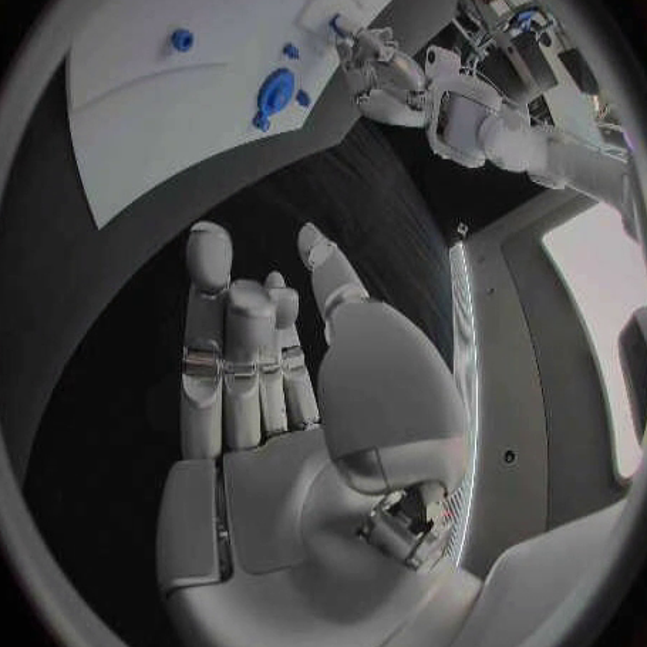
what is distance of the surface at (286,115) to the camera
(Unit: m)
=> ~0.251 m
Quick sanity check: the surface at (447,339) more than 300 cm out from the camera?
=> no
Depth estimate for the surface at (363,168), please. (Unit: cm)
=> ~138.1 cm
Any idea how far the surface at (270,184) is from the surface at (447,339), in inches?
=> ~64.2 in
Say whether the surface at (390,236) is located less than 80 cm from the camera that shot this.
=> no
